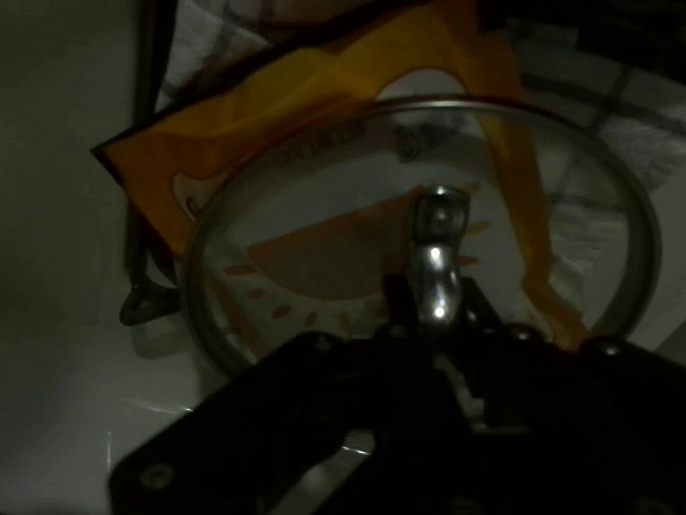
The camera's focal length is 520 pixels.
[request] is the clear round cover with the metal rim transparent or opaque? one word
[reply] transparent
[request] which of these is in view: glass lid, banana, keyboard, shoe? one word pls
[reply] lid
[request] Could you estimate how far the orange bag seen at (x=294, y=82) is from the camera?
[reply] 15.1 cm
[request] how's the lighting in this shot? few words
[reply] very dim and dark
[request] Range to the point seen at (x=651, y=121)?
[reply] 17.7 cm
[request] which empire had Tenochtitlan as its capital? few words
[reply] the Aztec Empire
